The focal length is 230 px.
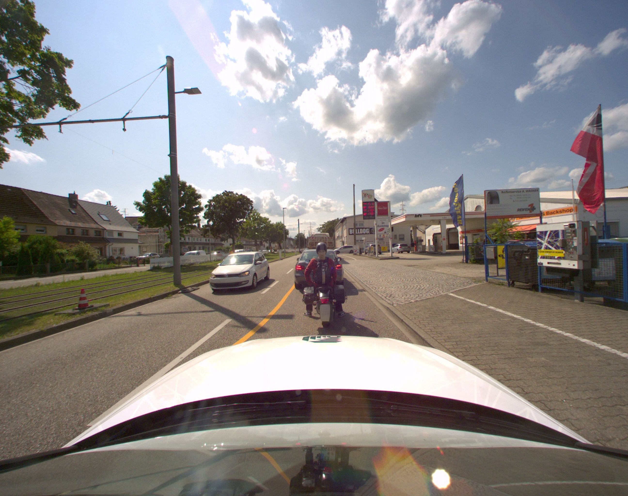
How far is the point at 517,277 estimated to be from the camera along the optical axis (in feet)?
23.1

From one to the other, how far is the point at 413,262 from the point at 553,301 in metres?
12.8

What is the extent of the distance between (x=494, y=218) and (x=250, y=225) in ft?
170

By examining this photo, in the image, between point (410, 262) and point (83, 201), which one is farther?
point (83, 201)

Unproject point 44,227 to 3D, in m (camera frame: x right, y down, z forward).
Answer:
(-33.34, -2.34, 28.61)

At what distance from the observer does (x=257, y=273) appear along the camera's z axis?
9546 millimetres

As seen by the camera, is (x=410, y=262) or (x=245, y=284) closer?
(x=245, y=284)

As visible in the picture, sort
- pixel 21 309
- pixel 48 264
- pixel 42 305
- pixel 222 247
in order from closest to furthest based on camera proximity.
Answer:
pixel 21 309 < pixel 42 305 < pixel 48 264 < pixel 222 247

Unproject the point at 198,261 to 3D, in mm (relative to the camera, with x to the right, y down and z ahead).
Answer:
(-14693, 1764, 28827)

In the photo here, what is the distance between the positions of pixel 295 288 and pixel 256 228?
4969cm

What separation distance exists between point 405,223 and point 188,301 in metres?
30.8

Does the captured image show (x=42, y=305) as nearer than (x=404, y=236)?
Yes

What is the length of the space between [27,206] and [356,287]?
42649mm

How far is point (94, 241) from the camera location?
34.2 metres

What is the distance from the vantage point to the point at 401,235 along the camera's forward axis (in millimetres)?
59585

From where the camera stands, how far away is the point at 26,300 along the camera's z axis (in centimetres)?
870

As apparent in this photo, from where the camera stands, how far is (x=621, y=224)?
66.7 feet

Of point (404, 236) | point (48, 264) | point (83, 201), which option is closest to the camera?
point (48, 264)

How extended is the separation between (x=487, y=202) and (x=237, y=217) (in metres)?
36.5

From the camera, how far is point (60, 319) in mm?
5507

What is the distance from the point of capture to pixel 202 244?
6609 cm

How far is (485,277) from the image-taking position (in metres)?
9.36

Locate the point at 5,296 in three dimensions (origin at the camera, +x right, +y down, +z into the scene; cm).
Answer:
(-1282, 203, 961)
